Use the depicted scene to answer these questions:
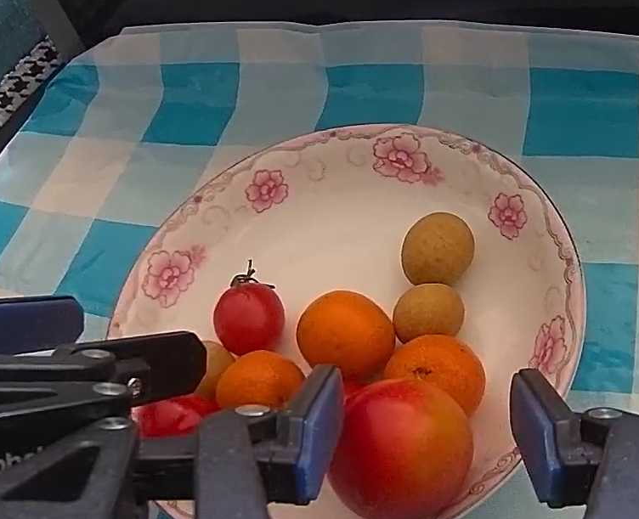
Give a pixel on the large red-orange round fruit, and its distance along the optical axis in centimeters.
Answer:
(402, 451), 15.9 centimeters

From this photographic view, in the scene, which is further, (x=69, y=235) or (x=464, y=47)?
(x=69, y=235)

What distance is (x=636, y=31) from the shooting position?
260mm

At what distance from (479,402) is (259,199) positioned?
0.136 m

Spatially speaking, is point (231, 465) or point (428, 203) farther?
point (428, 203)

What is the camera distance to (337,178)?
279mm

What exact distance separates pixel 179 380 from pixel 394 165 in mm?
138

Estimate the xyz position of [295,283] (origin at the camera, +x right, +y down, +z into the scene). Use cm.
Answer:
(-1.0, 1.0, 26.5)

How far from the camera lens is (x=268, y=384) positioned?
20.8cm

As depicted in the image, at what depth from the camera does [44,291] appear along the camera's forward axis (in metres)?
0.318

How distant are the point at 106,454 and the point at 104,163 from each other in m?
0.309

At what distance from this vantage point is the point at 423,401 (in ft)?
0.543

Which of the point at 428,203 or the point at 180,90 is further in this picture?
the point at 180,90

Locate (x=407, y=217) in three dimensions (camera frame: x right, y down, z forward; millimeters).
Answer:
(37, -18, 264)

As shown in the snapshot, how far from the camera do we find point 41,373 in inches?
5.12

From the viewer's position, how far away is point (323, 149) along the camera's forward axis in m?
0.278

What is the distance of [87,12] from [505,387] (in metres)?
0.344

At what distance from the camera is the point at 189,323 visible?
264 mm
